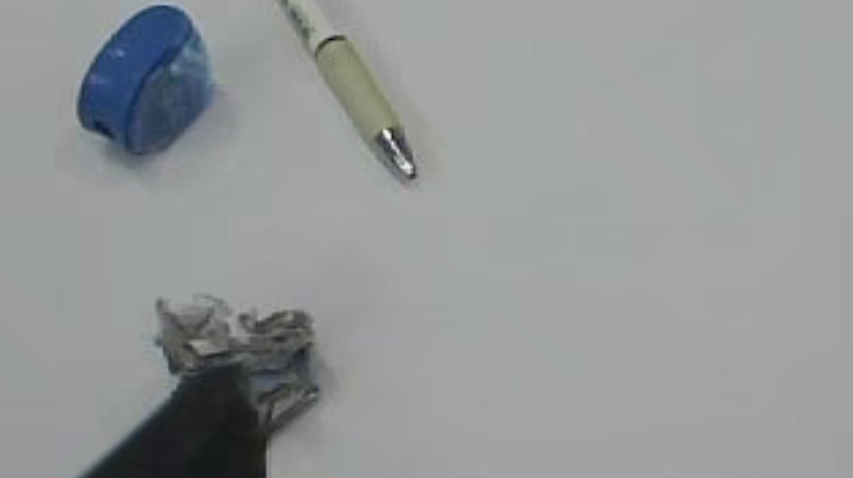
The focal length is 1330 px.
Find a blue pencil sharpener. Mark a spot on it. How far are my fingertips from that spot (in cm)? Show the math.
Where the fingertips would meet: at (567, 399), depth ≈ 12.1 cm
Blue pencil sharpener: at (150, 77), depth ≈ 37.1 cm
Ahead = object depth - fingertip depth = 37.1 - 12.1 = 25.0 cm
Right of the fingertips ≈ -11.8 cm
Down from the fingertips ≈ -3.7 cm
Straight-line distance = √(ahead² + right² + down²) = √(25.0² + (-11.8)² + (-3.7)²) = 27.9 cm
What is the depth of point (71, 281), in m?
0.367
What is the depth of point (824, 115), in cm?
42.2
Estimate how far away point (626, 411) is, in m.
0.355
